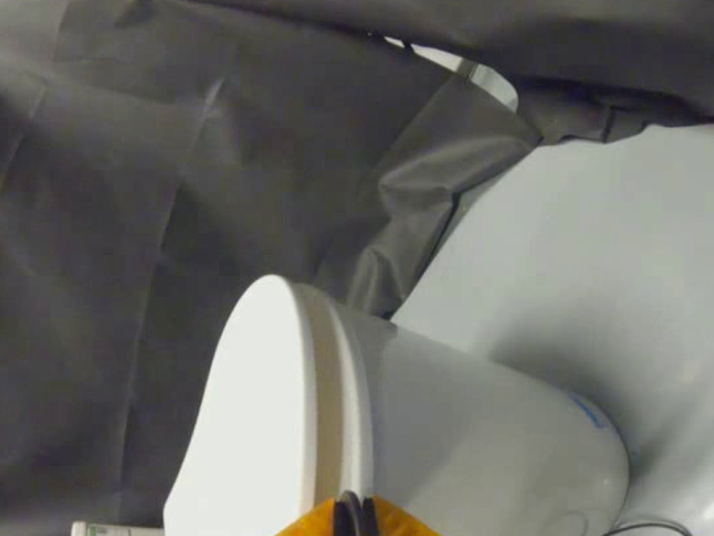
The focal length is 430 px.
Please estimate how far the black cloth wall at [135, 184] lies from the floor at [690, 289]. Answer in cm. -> I'd say 97.9 centimetres.
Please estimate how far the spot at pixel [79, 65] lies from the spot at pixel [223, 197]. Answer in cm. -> I'd say 48.3 centimetres.
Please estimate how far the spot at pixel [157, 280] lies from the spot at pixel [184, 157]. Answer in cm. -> I'd say 30.7 centimetres.
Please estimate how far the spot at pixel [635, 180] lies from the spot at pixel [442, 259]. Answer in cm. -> I'd say 53.6 centimetres.
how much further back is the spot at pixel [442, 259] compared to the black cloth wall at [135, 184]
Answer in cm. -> The spot at pixel [442, 259] sits 23.7 centimetres further back.
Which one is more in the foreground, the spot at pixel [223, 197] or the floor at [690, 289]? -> It's the floor at [690, 289].
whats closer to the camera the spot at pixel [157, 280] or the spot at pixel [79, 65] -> That would be the spot at pixel [79, 65].
